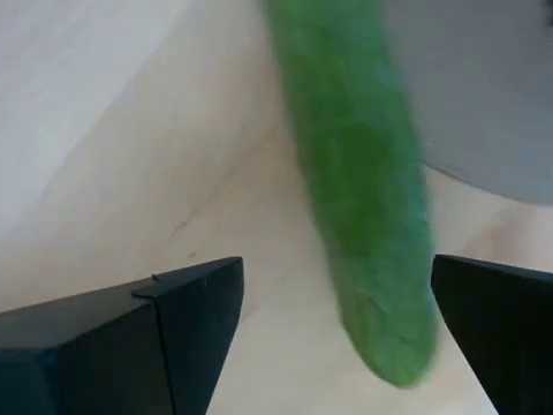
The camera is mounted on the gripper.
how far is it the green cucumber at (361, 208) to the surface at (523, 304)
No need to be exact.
roughly 6 centimetres

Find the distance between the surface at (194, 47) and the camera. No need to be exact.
It's roughly 13 centimetres from the lens.

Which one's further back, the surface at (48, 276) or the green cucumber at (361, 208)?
The surface at (48, 276) lies farther out.

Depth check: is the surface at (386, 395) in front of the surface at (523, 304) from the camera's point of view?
no

